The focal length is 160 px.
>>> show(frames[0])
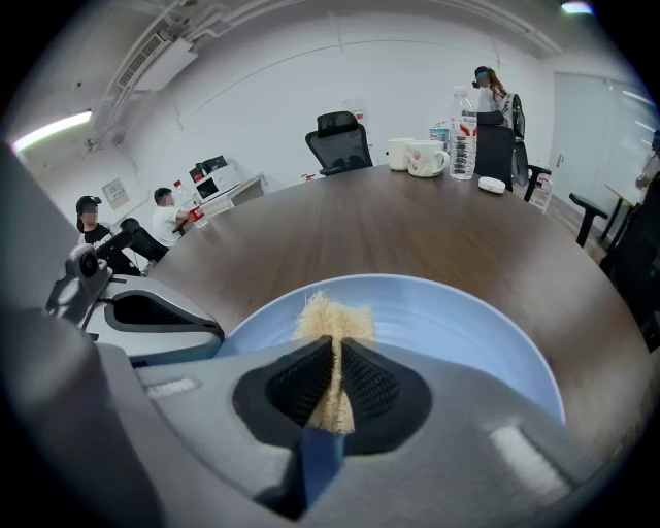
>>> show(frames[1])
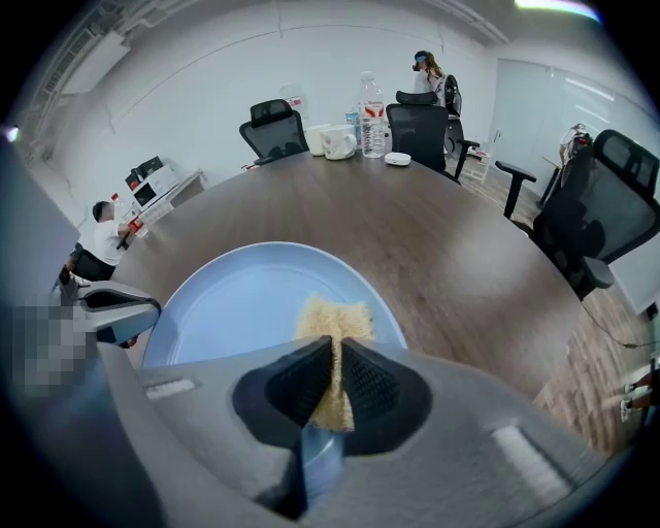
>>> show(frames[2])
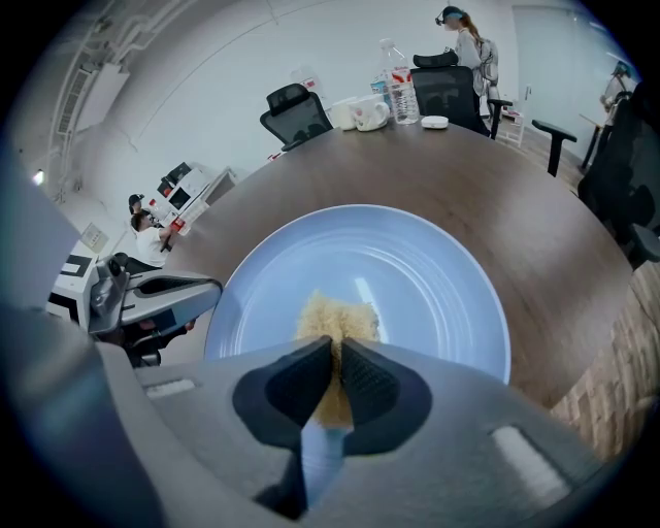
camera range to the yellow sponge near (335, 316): 13 centimeters
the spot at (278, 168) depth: 45 centimeters
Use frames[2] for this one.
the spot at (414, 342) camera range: 10 centimeters
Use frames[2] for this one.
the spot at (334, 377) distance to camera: 11 centimeters
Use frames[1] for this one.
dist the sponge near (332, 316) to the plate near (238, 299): 11 centimeters
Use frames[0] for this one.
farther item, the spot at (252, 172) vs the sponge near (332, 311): The spot at (252, 172)
